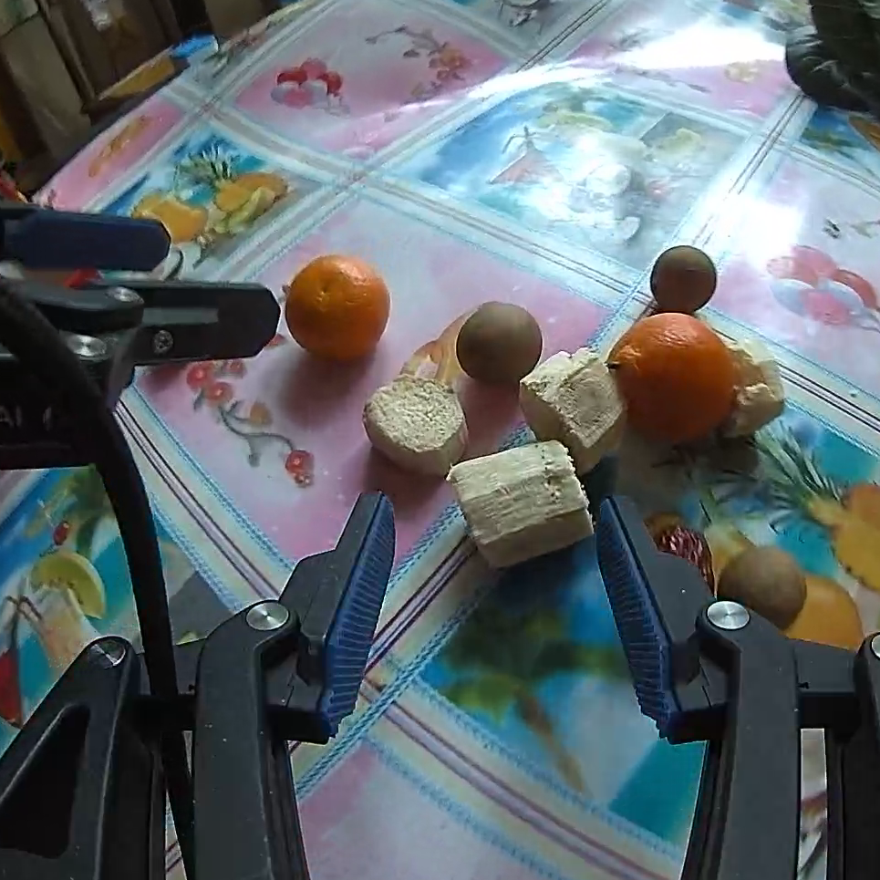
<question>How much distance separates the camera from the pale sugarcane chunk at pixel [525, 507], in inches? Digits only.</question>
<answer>5</answer>
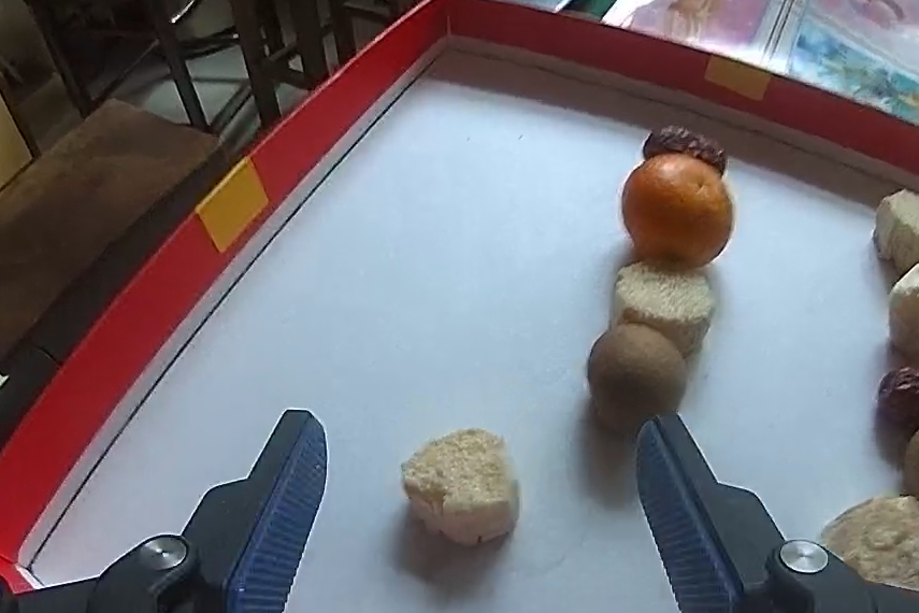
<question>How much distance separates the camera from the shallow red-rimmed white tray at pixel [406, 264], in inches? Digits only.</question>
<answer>8</answer>
